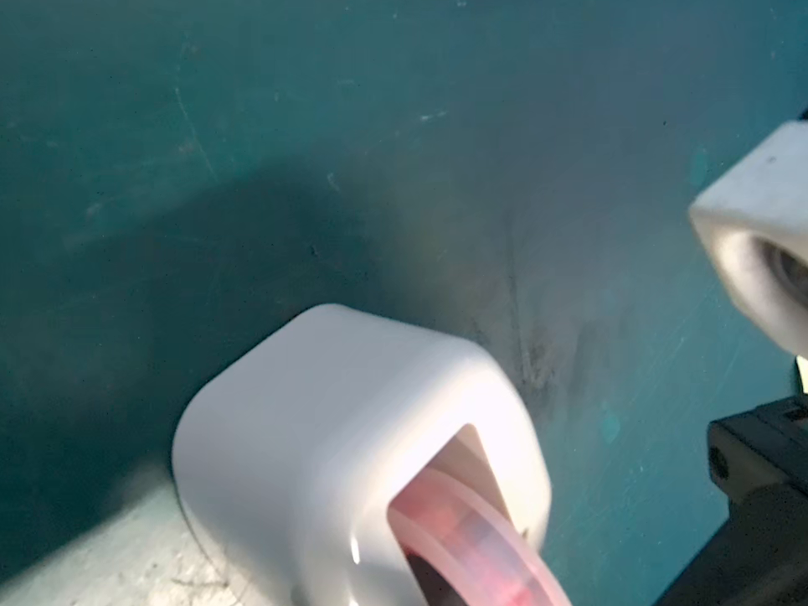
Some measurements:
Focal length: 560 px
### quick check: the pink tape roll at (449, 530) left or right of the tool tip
right

